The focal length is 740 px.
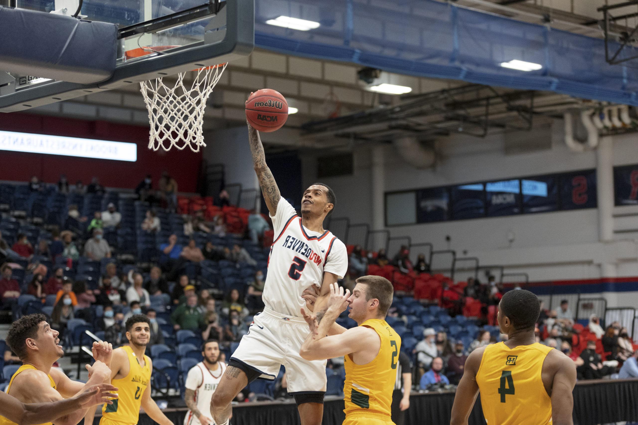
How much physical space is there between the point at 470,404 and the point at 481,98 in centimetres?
1724

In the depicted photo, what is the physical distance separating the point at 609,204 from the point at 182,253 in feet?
39.6

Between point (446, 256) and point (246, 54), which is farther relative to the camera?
point (446, 256)

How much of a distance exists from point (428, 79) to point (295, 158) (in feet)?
26.4

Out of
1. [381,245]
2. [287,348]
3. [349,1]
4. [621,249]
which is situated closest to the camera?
[287,348]

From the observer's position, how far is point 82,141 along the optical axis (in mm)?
20859

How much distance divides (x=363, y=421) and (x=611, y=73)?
10.2 meters

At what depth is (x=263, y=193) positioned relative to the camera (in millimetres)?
5555

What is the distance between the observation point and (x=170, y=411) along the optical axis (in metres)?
8.01

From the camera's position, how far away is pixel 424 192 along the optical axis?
25.1 meters

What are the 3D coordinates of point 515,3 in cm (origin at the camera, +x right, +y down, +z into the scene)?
(389, -413, 1464)

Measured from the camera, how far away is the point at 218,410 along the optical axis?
16.7 feet

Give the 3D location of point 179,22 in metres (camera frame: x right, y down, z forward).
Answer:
(-0.88, -1.20, 4.68)

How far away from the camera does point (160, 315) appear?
13.7 meters

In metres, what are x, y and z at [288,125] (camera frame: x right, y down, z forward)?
(-0.99, -2.82, 23.86)

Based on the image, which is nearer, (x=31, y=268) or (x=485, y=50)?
(x=485, y=50)

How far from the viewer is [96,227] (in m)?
17.3

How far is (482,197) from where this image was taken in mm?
23812

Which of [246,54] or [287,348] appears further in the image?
[287,348]

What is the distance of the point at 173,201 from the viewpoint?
70.3ft

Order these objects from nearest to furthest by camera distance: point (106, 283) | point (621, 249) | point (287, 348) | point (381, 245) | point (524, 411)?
point (524, 411) < point (287, 348) < point (106, 283) < point (621, 249) < point (381, 245)

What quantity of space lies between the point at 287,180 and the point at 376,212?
3.54 metres

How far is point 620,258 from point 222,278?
37.1ft
